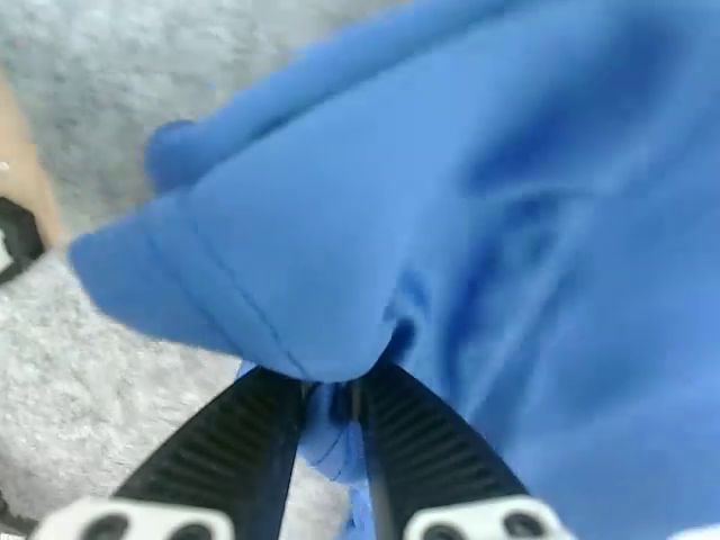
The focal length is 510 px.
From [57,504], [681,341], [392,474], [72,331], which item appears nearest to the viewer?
[392,474]

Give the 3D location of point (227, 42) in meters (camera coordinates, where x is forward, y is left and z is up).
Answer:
(0.092, 0.026, 0.041)

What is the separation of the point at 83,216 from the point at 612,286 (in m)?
0.122

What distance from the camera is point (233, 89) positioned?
0.312 ft

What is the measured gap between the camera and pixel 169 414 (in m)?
0.158

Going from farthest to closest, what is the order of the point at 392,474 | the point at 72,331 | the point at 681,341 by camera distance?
the point at 72,331, the point at 681,341, the point at 392,474

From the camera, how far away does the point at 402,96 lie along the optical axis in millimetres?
88

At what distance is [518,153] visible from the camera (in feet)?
0.313

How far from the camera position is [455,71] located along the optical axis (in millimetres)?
85

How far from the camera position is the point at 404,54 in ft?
0.284

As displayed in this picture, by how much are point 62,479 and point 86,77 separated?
6.10 inches

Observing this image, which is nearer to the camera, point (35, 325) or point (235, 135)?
point (235, 135)

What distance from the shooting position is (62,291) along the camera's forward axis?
13.4 centimetres

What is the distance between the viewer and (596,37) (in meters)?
0.083

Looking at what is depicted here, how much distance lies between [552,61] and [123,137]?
0.084 meters

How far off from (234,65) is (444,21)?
0.128 ft

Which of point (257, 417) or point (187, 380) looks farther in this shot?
point (187, 380)

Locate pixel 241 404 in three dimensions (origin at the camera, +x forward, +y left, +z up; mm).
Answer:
(103, 26, -27)

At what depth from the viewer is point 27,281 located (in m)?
0.133

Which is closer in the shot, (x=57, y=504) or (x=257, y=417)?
(x=257, y=417)

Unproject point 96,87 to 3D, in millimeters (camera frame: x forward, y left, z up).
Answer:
(98, 53, 35)

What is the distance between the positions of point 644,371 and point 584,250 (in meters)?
0.038
